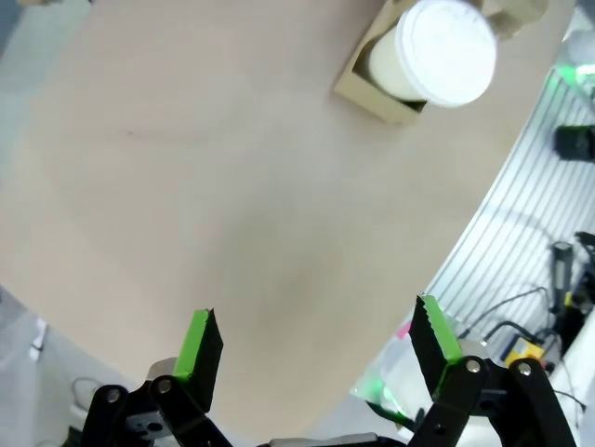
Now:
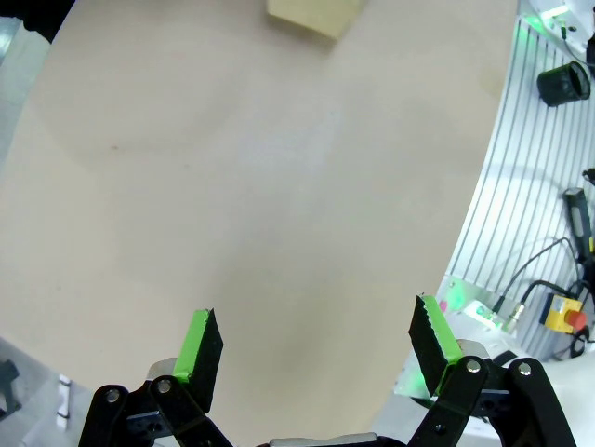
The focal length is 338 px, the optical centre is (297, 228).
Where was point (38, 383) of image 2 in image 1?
[18, 312]
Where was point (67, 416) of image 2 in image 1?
[40, 348]
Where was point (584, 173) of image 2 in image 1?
[576, 234]
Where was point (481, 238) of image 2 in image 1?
[461, 271]
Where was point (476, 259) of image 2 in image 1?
[452, 289]
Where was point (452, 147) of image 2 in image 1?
[450, 191]
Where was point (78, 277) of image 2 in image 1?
[83, 241]
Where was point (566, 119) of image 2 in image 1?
[574, 175]
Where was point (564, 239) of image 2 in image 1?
[542, 289]
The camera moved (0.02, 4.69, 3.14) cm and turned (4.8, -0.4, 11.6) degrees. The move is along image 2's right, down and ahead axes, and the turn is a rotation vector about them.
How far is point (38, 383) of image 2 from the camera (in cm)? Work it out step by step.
In image 1: (18, 312)
Lens distortion: too large to triangulate
Depth ≈ 130.5 cm
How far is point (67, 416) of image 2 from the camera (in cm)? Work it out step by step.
In image 1: (40, 348)
Lens distortion: too large to triangulate
Depth ≈ 132.9 cm
